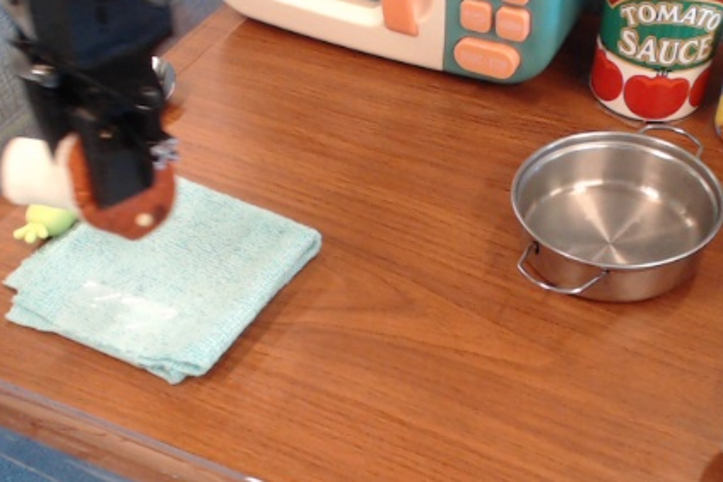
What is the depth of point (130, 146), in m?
0.405
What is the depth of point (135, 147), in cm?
40.2
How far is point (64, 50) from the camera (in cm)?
38.9
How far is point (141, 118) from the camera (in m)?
0.402
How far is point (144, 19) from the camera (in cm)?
40.2
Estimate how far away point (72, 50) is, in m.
0.387
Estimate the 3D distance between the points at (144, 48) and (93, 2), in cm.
2.8
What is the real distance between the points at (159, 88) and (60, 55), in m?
0.042
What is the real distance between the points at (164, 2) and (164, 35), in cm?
1.3
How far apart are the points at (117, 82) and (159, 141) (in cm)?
2.6
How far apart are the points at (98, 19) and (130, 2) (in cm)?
1.4
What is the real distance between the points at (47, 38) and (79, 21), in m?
0.022
